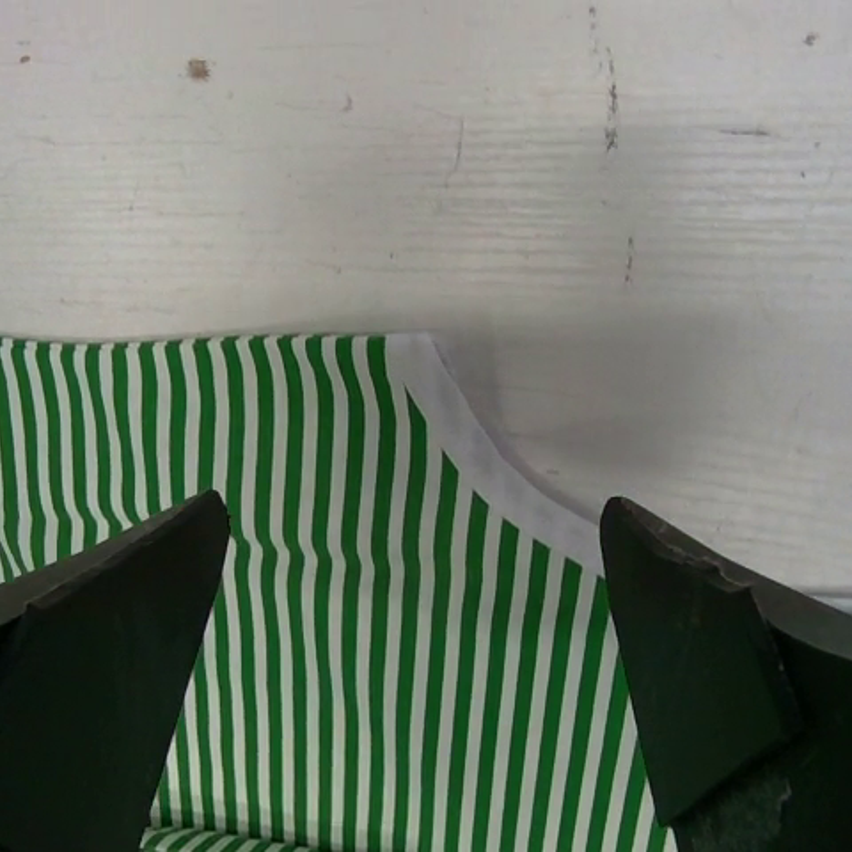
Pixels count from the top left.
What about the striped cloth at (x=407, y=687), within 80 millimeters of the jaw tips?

No

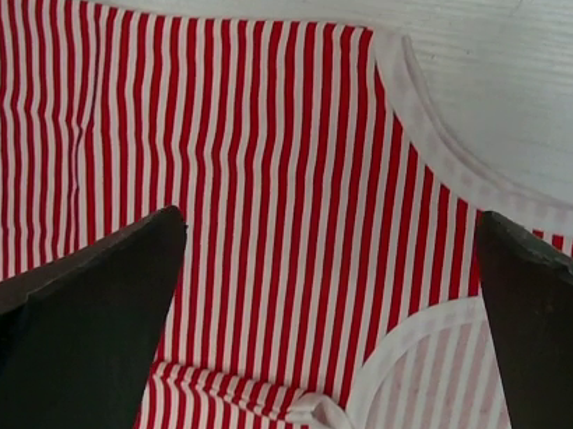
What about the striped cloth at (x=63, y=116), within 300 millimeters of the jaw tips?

Yes

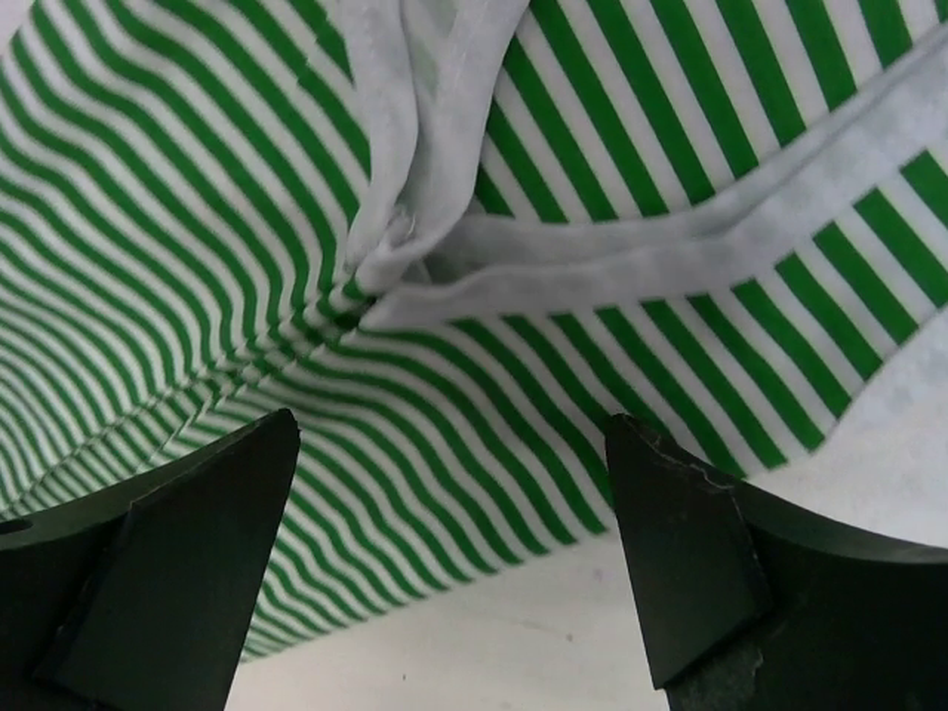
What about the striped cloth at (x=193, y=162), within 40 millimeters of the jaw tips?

No

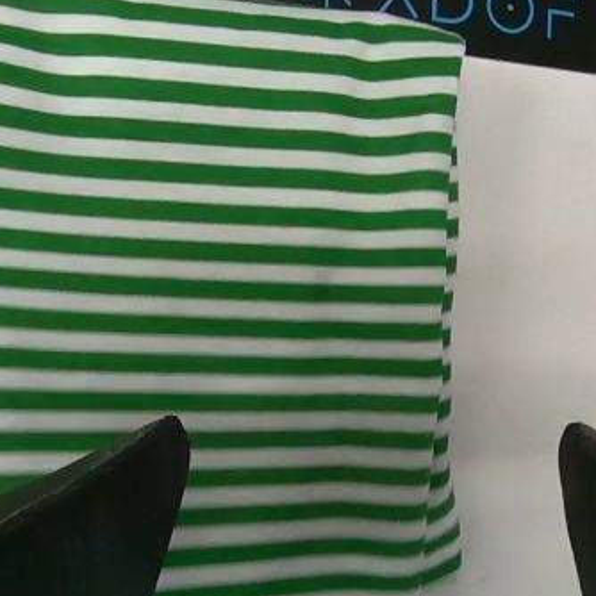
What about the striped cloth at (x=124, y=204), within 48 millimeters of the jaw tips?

No

